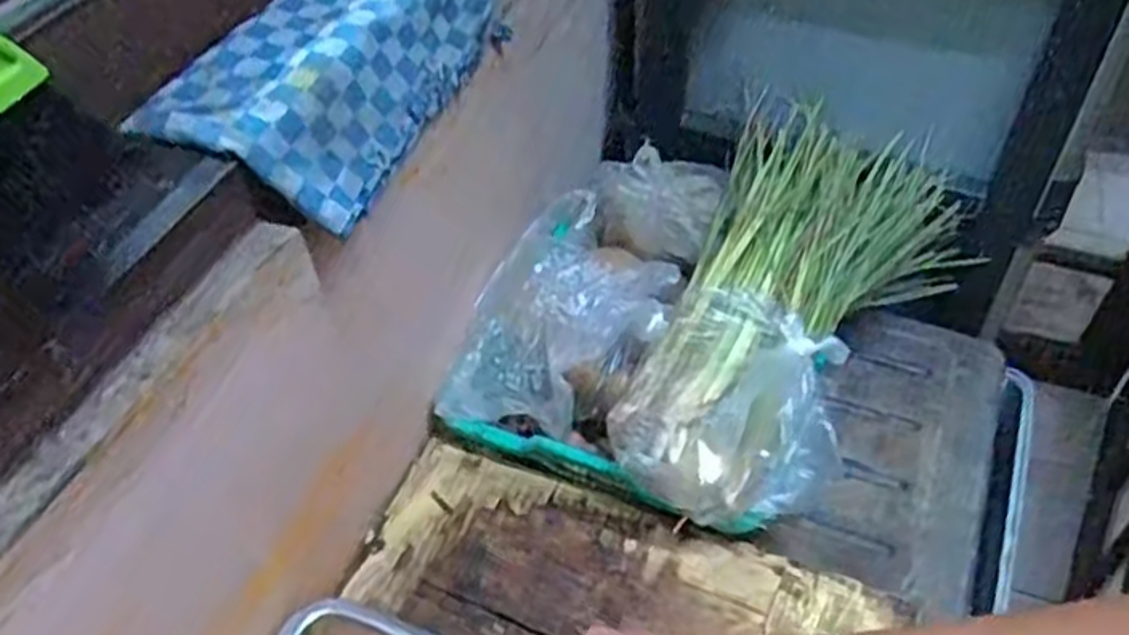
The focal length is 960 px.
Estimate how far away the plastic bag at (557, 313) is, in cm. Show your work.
Edge pixels: (596, 193), (447, 419)
Physical size ≈ 25.3 cm
Size in pixels = √((596 − 447)² + (419 − 193)²) = 271 px
Depth = focal length × physical size / size in pixels = 960 × 25.3 / 271 = 89.6 cm
